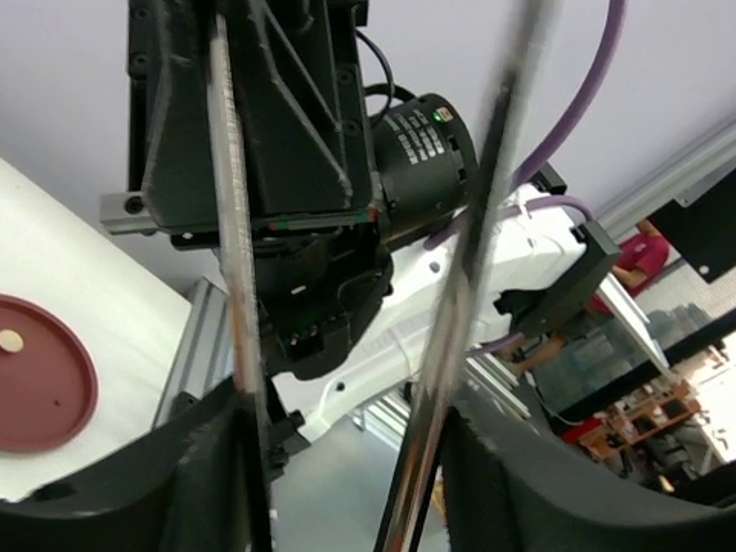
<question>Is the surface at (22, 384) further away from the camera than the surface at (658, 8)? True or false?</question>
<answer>False.</answer>
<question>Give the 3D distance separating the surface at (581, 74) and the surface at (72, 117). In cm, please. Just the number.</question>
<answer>57.1</answer>
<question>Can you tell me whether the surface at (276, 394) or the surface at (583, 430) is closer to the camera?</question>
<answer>surface at (276, 394)</answer>
